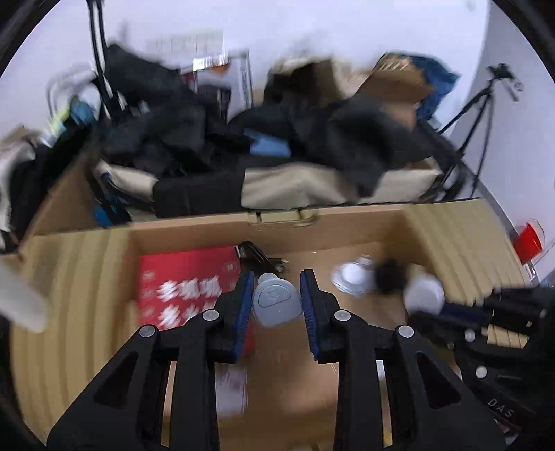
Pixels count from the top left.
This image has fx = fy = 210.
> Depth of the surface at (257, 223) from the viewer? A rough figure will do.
Roughly 205 mm
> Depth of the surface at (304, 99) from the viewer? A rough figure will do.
Roughly 497 mm
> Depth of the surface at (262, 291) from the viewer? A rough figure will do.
Roughly 115 mm
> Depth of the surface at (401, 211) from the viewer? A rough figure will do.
Roughly 230 mm
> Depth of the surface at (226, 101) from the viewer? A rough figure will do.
Roughly 560 mm
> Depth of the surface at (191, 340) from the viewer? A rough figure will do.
Roughly 66 mm
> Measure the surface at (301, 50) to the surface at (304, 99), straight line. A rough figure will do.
Roughly 243 mm
